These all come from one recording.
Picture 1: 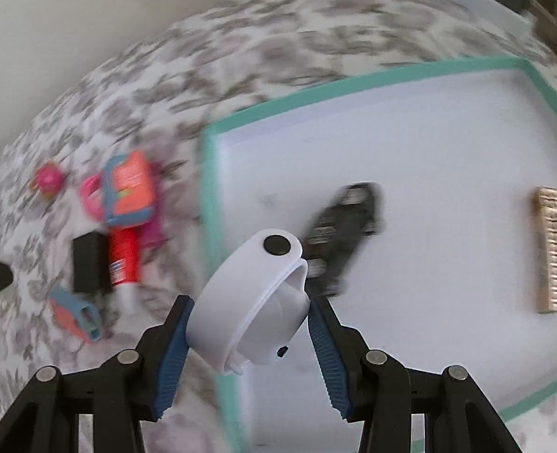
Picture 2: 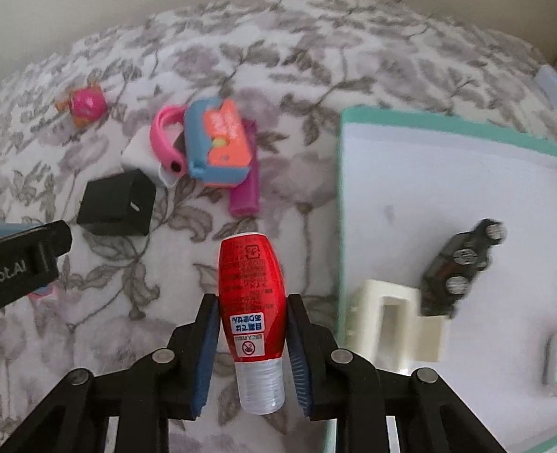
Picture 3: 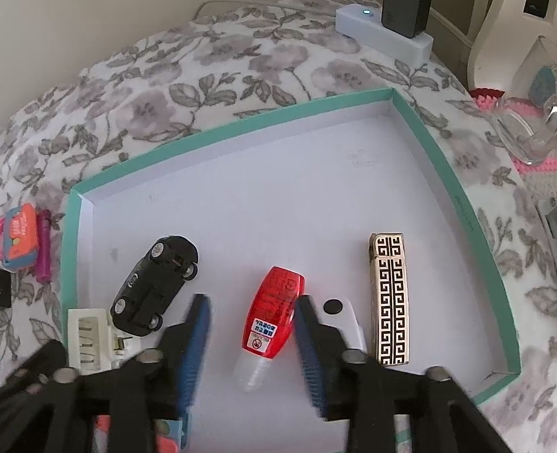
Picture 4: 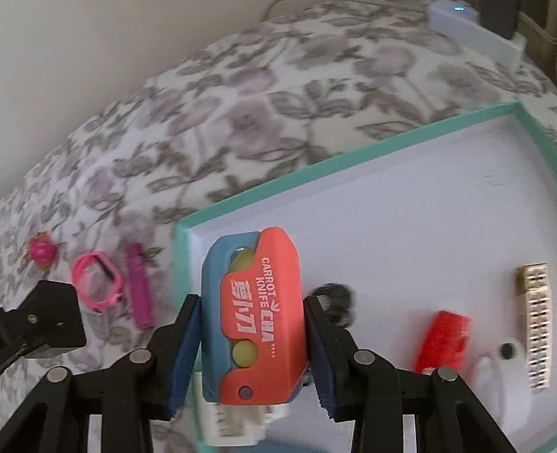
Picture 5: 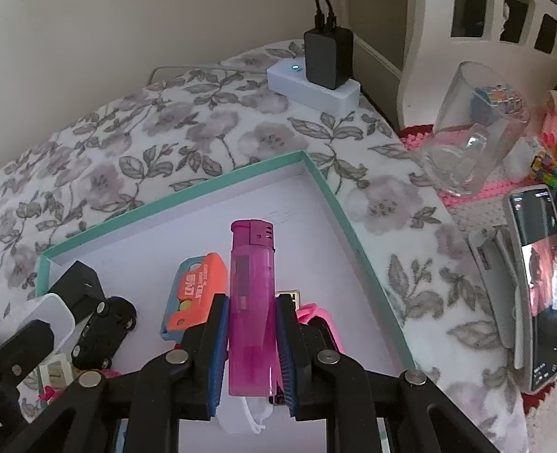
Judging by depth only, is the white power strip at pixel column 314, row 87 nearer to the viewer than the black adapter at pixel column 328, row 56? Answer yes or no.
No
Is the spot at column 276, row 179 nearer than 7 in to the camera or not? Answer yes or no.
No
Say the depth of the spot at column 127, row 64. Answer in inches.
About 15.5 in
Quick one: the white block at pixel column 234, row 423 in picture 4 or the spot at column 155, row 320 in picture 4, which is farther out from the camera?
The spot at column 155, row 320 in picture 4
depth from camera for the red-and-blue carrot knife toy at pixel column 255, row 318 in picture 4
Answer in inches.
About 4.0 in
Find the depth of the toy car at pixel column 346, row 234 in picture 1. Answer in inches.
About 5.9 in
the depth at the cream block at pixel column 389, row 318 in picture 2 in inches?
About 5.1 in
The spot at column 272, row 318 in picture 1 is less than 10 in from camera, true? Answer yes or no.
Yes
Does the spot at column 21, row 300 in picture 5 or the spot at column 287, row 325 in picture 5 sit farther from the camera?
The spot at column 21, row 300 in picture 5
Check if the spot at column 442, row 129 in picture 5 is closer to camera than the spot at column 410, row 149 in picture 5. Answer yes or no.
Yes
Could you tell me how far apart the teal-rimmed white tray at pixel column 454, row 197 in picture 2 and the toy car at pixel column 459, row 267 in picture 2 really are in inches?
About 2.8 in
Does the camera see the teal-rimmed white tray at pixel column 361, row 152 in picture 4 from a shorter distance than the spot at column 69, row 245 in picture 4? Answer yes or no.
Yes
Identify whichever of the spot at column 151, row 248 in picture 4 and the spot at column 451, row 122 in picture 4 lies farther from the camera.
The spot at column 151, row 248 in picture 4
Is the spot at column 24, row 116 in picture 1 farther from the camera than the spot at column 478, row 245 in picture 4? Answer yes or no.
Yes
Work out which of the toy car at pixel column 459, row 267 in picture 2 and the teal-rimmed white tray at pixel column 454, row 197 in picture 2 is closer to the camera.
The toy car
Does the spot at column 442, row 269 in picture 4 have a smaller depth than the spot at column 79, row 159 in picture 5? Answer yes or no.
Yes
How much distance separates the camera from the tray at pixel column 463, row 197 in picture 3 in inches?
About 6.5 in
